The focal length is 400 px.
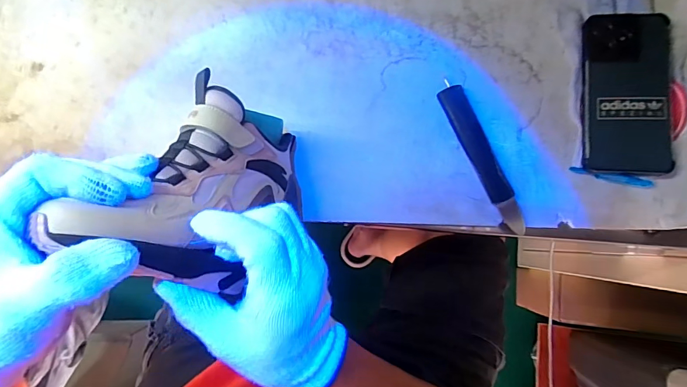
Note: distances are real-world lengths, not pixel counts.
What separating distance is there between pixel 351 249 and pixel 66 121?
0.74 m

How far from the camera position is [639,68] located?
39.5cm

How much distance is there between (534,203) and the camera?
421 mm

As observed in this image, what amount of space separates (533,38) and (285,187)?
31.1cm

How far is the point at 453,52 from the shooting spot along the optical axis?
1.460ft

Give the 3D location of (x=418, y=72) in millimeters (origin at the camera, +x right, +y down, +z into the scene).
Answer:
(83, -135, 448)

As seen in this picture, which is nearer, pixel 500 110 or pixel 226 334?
pixel 226 334

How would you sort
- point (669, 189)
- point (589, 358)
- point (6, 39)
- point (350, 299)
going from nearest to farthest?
point (669, 189) < point (6, 39) < point (589, 358) < point (350, 299)

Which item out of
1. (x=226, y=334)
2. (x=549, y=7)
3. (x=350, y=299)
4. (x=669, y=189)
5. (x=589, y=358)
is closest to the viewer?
(x=226, y=334)

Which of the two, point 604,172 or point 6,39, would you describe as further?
point 6,39

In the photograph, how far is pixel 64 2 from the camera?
0.49 metres

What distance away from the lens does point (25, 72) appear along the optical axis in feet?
1.61

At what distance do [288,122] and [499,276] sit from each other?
1.256 ft

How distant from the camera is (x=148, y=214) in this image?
265 mm

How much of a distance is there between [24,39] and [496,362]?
0.74m

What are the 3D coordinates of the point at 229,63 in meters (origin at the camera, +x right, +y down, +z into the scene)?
(-0.131, -0.150, 0.467)

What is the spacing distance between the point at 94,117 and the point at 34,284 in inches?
12.68

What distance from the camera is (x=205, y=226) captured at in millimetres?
255

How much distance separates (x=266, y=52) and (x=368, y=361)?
345 millimetres

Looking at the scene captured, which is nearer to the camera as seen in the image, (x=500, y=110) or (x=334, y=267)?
(x=500, y=110)

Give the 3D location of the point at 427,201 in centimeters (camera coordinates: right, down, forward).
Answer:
(8.9, 0.9, 42.7)

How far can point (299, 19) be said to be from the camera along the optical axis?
1.520 ft

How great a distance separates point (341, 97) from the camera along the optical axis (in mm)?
450
